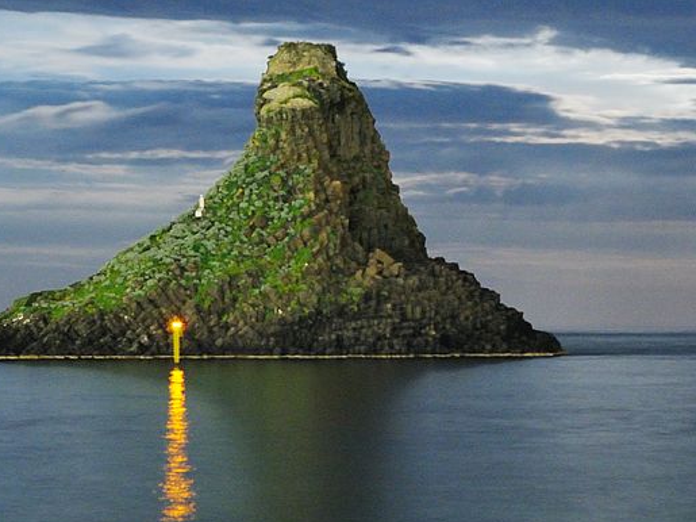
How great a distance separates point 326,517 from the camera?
150 ft

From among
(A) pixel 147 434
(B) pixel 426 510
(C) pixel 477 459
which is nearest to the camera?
(B) pixel 426 510

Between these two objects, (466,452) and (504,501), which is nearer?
(504,501)

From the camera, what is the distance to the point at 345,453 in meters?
66.3

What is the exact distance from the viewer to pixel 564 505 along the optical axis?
49.7 m

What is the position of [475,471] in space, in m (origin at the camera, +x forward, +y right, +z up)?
(60.52, 5.32, -8.81)

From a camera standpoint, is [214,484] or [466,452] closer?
[214,484]

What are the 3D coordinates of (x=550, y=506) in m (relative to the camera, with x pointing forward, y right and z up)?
(49.39, 6.94, -8.41)

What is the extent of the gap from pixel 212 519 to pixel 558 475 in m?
19.0

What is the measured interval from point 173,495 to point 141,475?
24.8ft

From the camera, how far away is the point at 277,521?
148ft

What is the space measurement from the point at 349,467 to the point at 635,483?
12.0 meters

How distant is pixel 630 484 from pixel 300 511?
15443 millimetres

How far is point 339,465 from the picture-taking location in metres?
61.0

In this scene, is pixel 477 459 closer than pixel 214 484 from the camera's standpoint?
No

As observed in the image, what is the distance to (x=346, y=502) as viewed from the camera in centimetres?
4929

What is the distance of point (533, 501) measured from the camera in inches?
2003

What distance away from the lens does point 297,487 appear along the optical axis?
5340 centimetres

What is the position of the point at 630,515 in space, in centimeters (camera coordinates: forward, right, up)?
(4699, 922, -833)

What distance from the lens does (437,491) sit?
2087 inches

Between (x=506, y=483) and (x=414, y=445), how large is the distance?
48.7 ft

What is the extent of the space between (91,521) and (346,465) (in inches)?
684

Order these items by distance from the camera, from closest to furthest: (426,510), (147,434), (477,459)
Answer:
(426,510) → (477,459) → (147,434)
